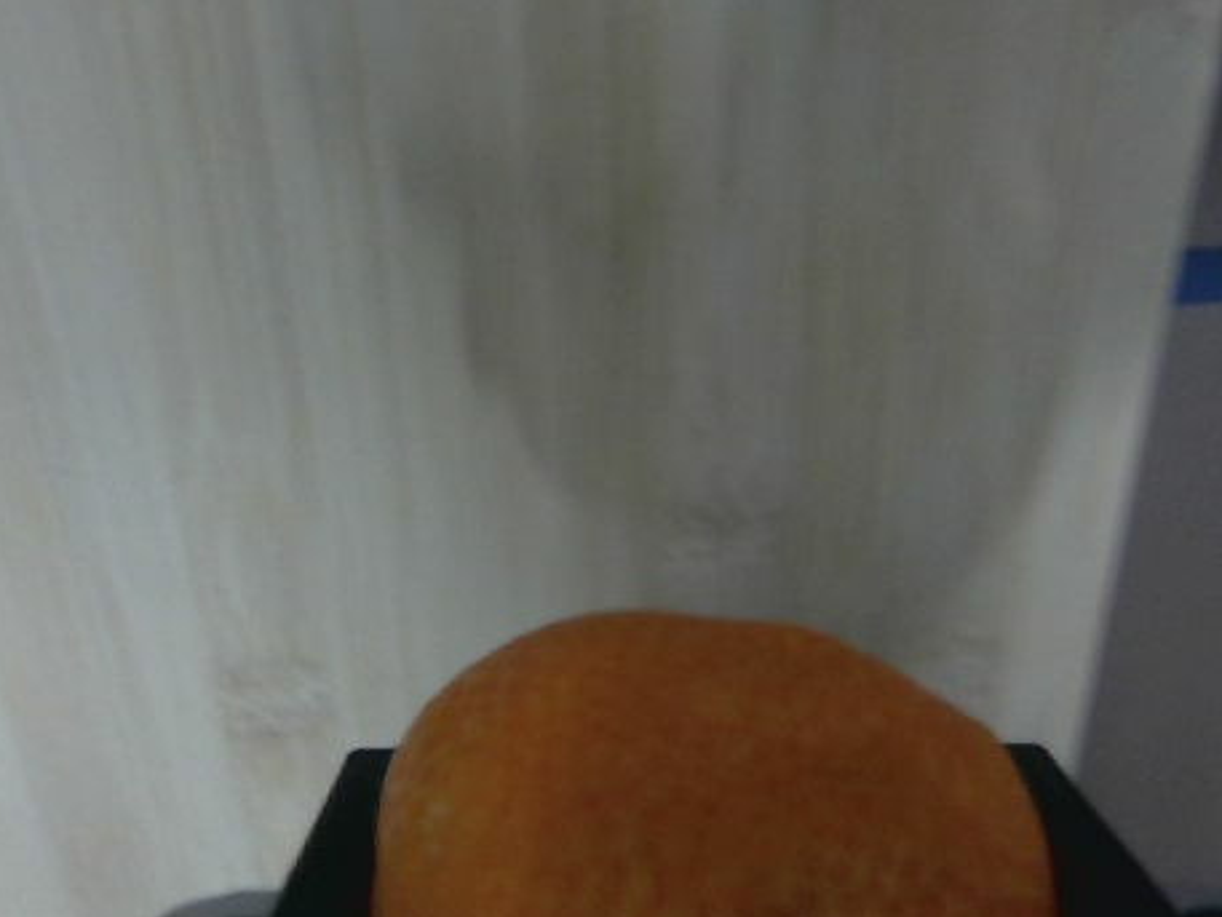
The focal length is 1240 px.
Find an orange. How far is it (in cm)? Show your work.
Position in the image: (645, 800)
Edges: (383, 803), (1030, 803)
Span in pixels = 1030 - 383 = 647 px
Real span: about 6.4 cm
Distance from the camera = focal length * real span / span in pixels = 1240 * 6.4 / 647 = 12.3 cm
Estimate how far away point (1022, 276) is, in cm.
19.4
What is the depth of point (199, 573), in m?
0.209
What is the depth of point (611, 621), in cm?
14.4
